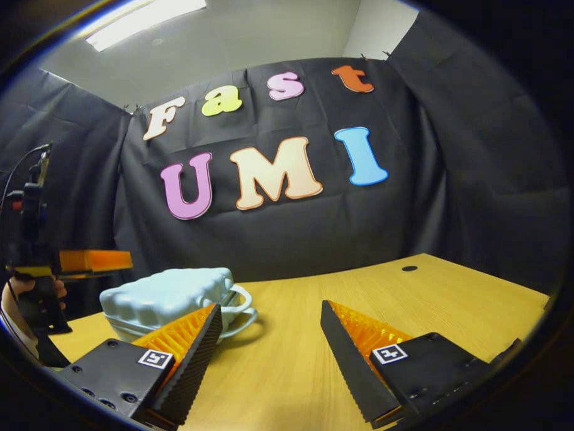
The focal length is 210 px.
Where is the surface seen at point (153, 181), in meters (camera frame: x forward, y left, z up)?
(0.908, 0.729, 0.223)

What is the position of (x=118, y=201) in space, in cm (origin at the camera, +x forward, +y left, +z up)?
(84.2, 95.9, 10.3)

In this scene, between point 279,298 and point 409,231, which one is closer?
point 279,298

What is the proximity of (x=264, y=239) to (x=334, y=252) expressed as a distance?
0.314m

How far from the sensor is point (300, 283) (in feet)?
2.332

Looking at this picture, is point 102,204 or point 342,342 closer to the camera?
point 342,342

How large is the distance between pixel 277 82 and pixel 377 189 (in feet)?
2.993

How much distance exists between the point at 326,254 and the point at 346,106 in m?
0.861

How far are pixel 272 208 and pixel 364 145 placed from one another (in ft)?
1.845

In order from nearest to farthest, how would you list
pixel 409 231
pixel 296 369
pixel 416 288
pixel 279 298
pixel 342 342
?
pixel 342 342 → pixel 296 369 → pixel 416 288 → pixel 279 298 → pixel 409 231

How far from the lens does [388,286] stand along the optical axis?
1.701ft

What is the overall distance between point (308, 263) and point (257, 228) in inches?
11.24

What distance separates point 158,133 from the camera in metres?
0.932

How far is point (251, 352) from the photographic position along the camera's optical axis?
11.35 inches

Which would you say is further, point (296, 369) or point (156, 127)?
point (156, 127)

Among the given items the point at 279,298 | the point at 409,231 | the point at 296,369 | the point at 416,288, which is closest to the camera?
the point at 296,369

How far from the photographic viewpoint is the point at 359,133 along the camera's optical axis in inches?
34.14

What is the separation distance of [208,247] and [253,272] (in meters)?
0.249

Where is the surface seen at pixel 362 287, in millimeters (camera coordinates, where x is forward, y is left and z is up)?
(566, -243, -252)

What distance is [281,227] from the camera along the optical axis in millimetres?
863

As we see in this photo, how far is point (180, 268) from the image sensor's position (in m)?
0.855

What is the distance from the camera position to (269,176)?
0.891 m

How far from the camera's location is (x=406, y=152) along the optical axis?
82.2 centimetres
